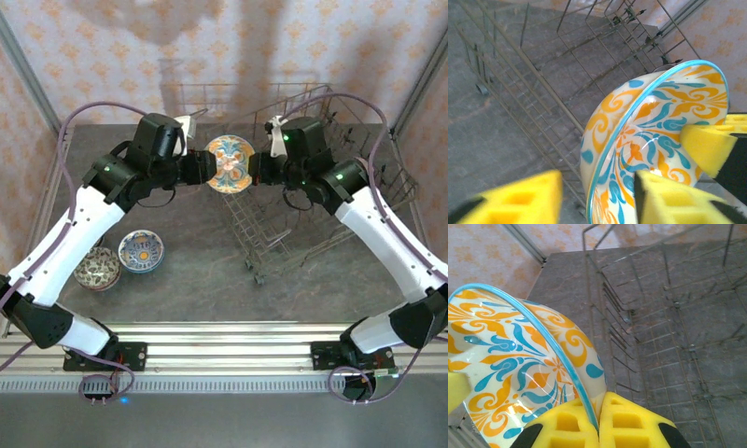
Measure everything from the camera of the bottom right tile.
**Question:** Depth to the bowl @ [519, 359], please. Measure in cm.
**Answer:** The bowl @ [519, 359] has a depth from the camera of 14 cm.

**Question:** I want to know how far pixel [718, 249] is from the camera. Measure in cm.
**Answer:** Pixel [718, 249] is at a depth of 44 cm.

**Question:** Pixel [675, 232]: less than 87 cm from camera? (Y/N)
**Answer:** Y

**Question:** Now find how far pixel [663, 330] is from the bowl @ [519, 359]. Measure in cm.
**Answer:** The vector from the bowl @ [519, 359] to pixel [663, 330] has a length of 35 cm.

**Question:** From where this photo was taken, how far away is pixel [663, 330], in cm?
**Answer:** Pixel [663, 330] lies at roughly 42 cm from the camera.

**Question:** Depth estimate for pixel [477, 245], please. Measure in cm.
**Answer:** Measured from the camera, pixel [477, 245] is 60 cm away.

